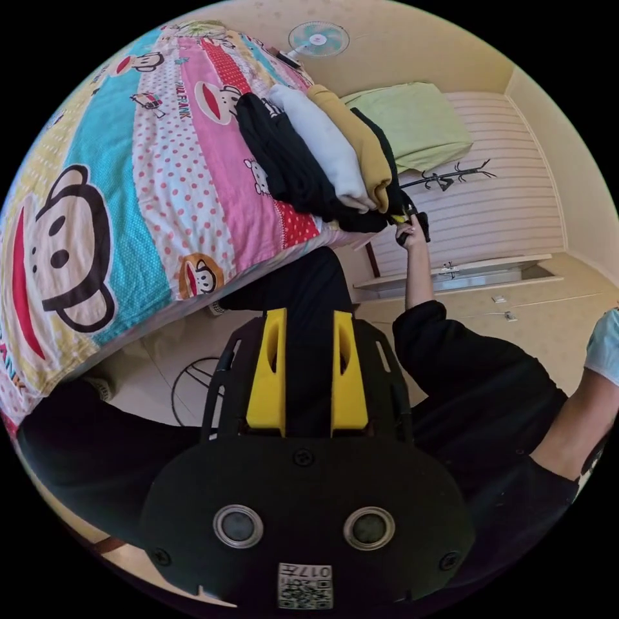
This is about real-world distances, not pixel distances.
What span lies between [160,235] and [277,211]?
212 mm

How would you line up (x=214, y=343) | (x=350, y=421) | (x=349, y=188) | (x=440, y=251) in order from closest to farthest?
1. (x=350, y=421)
2. (x=349, y=188)
3. (x=214, y=343)
4. (x=440, y=251)

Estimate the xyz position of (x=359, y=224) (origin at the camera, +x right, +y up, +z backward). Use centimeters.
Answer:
(15.1, 28.3, -51.7)

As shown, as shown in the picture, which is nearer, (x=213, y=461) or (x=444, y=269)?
(x=213, y=461)

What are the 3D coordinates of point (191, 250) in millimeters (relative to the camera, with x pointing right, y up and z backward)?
(-148, 80, -188)

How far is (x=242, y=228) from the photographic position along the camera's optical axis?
249 millimetres

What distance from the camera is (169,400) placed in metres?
0.598

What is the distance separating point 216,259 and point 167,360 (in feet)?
2.238

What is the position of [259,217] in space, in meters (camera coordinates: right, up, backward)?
(-0.086, 0.163, -0.272)

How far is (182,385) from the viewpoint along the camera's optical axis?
2.153ft

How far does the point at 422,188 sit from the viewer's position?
1.726m

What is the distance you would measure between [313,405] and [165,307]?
293mm

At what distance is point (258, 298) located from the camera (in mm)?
501

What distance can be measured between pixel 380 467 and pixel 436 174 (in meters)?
2.666

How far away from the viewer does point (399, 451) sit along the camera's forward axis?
0.046 meters

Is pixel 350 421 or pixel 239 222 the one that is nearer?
pixel 350 421

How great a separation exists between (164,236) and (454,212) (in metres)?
2.763

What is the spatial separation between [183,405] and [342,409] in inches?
35.54

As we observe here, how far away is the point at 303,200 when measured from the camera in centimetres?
31.2

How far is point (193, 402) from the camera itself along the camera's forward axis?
67.9 centimetres

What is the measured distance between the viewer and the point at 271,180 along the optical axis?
28.4cm

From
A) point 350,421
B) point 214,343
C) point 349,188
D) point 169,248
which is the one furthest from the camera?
point 214,343

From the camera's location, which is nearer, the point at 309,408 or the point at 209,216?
the point at 209,216
